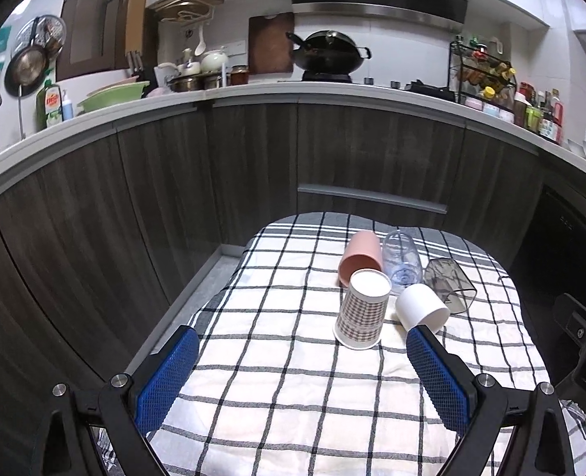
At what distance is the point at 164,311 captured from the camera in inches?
33.16

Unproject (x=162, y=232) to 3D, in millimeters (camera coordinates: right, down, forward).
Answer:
(-457, -26, 799)

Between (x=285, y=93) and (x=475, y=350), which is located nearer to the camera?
(x=475, y=350)

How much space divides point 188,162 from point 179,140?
10.2 centimetres

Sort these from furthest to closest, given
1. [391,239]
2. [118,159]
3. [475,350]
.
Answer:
1. [118,159]
2. [391,239]
3. [475,350]

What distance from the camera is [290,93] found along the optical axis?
2.566 ft

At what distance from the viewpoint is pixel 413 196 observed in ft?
2.83

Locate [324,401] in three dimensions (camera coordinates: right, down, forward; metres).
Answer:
(0.035, 0.189, 0.245)

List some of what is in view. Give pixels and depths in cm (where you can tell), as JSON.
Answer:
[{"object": "wok", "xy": [330, 56], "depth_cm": 82.6}, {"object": "checked cloth", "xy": [289, 392], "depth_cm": 25.7}, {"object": "checked paper cup", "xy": [361, 310], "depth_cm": 28.3}, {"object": "white cup", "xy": [421, 307], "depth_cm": 29.5}, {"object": "smoky grey cup", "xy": [449, 284], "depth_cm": 33.9}, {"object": "clear cup", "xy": [401, 258]}]

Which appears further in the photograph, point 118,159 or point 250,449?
point 118,159

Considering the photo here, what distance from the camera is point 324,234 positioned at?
55.9 centimetres

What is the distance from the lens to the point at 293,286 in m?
0.42

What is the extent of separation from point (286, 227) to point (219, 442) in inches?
18.31

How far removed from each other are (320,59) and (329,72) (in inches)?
3.80

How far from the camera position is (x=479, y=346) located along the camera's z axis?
11.28 inches

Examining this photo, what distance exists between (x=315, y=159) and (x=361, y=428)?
852mm

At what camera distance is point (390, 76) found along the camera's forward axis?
3.578ft

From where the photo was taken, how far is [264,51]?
1.16m
